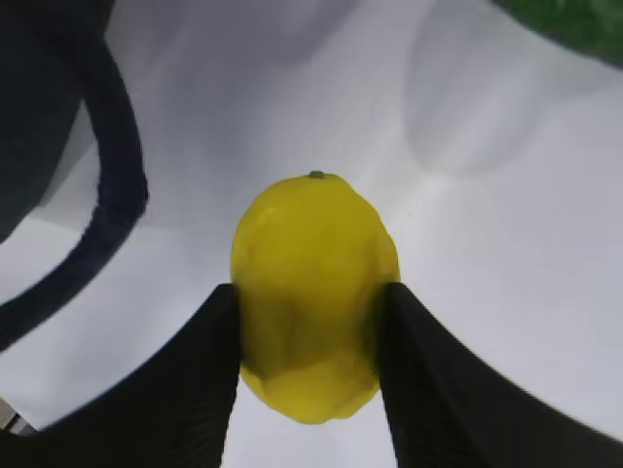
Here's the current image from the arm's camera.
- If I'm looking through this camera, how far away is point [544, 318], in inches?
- 7.8in
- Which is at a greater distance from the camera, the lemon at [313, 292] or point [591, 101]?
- point [591, 101]
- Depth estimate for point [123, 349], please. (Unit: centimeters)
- 28.2cm
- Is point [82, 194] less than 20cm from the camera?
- no
